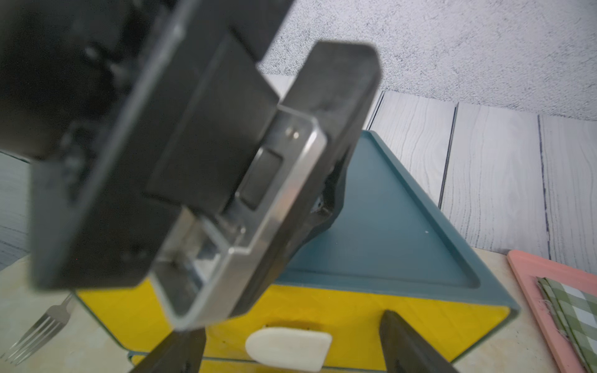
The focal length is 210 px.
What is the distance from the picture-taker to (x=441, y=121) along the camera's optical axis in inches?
14.83

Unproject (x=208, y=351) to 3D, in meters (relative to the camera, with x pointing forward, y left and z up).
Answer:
(0.114, 0.047, -0.078)

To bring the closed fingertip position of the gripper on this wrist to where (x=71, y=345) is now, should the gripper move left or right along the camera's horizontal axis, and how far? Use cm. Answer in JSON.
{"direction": "left", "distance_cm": 26.9}

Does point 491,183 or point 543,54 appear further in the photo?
point 491,183

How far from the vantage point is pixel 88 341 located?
0.253 m

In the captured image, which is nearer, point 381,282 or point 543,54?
point 381,282

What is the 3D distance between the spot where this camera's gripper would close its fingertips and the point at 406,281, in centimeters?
5.2

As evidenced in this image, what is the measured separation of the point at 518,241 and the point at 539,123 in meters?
0.217

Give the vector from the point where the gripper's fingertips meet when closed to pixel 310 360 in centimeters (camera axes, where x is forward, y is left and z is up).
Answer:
(0.3, -0.7, -2.1)

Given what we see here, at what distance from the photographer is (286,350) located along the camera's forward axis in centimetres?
9.6

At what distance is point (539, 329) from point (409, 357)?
438 millimetres

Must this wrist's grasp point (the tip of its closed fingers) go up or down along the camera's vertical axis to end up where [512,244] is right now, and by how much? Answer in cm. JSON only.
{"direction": "down", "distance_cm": 3.8}

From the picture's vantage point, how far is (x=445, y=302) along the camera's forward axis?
8.6cm

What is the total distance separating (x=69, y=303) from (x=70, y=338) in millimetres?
50

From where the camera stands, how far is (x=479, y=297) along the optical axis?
0.087m

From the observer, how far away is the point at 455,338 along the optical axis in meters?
0.098

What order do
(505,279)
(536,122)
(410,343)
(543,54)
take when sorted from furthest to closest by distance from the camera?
(505,279)
(536,122)
(543,54)
(410,343)

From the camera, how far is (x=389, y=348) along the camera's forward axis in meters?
0.084

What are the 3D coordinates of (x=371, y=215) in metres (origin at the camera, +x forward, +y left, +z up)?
(0.130, -0.048, -0.010)

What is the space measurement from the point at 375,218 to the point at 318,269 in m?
0.054

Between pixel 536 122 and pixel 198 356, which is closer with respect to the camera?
pixel 198 356

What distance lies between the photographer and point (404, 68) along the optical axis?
35.8 cm

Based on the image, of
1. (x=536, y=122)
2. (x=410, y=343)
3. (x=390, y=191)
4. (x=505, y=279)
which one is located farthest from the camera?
(x=505, y=279)

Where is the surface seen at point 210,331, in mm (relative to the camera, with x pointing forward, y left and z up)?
(103, 42, -61)

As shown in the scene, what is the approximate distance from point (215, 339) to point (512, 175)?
52.2cm

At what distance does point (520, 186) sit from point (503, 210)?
0.160ft

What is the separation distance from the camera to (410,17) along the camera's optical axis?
1.062 feet
